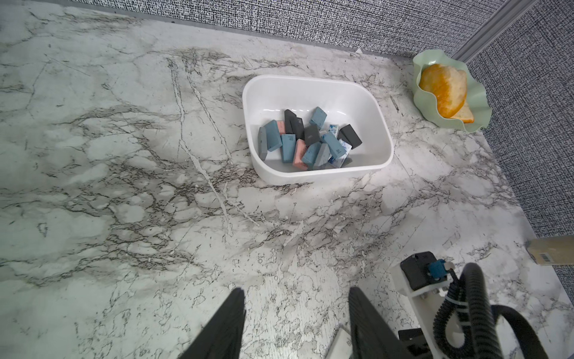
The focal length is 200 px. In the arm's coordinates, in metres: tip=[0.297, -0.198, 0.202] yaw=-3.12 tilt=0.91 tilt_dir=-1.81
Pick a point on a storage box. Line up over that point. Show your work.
Storage box: at (311, 177)
Where the gripper would land: (247, 282)
Offset right in the image ≈ 0.072 m
Offset up in the image ≈ 0.128 m
Image right, in the arm's axes = (cos(yaw), sin(yaw)) = (cos(-3.12), sin(-3.12)) = (-1.000, -0.022)
Image up, in the arm's axes = (-sin(yaw), cos(yaw)) = (0.022, -1.000)
Move = offset right * image right + offset up * image up = 0.072 * (-1.000, -0.022) + 0.128 * (0.022, -1.000) = (-0.069, -0.130) m
Target = tip + move = (0.297, -0.198) + (-0.069, -0.130) = (0.228, -0.328) m
Distance to move = sqrt((-0.069)^2 + (-0.130)^2) = 0.147 m
Lined up before the move (within 0.02 m)? 0.147 >= 0.02, so no
